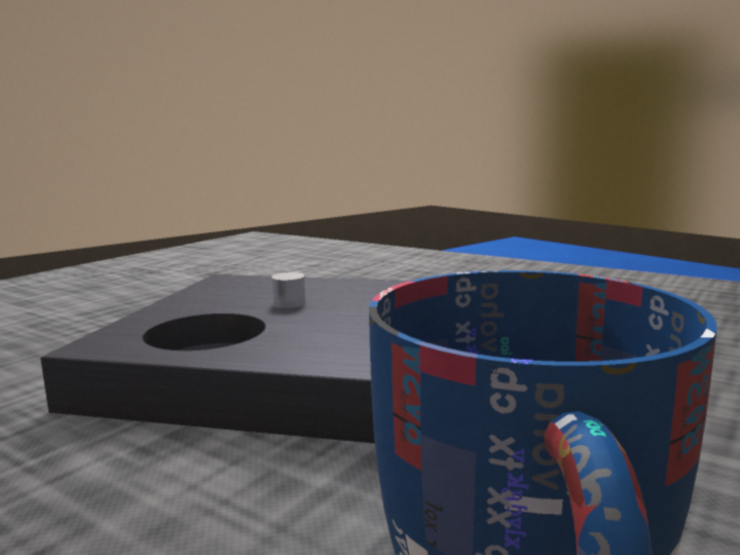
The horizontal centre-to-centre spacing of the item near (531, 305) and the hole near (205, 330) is 6.5 inches.
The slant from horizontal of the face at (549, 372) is 90°.
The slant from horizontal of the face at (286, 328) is 0°.
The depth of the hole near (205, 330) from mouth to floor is 0.6 inches.
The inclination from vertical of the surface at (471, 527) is 4°.
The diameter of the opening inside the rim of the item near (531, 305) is 2.8 inches.
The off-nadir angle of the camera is 77°.
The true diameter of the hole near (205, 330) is 2.1 inches.
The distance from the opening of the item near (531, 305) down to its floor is 2.4 inches.
